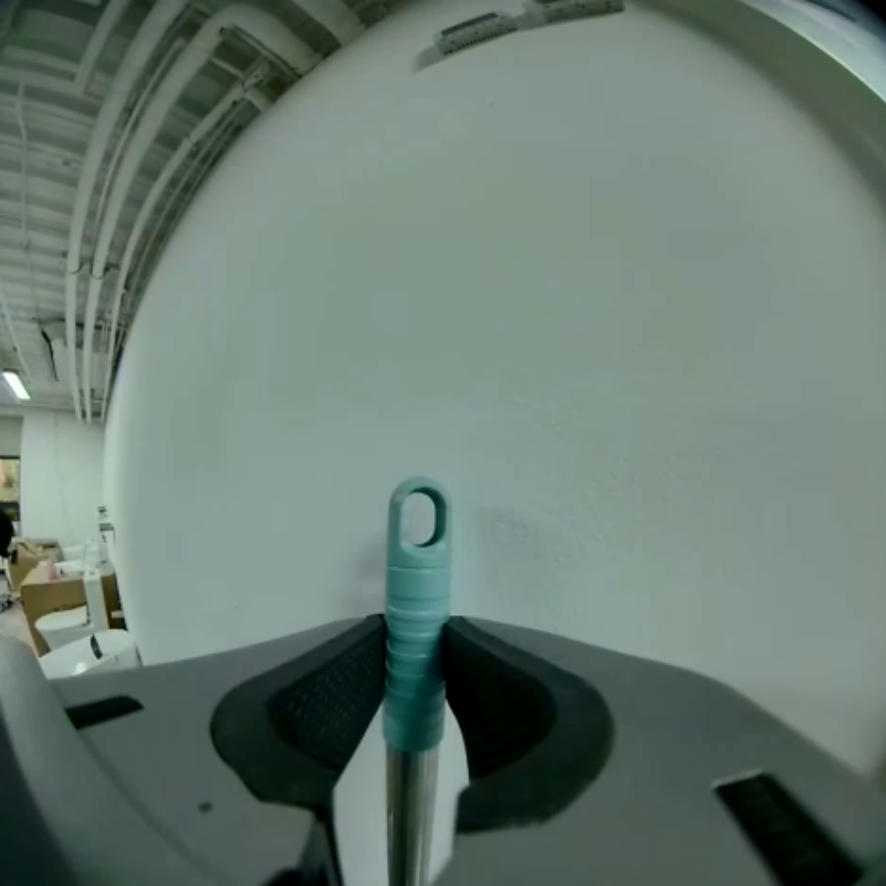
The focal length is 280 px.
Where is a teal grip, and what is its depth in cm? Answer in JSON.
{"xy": [418, 571], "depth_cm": 9.8}
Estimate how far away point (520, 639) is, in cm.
7.8
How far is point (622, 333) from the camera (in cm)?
8.2
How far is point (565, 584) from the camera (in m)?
0.091
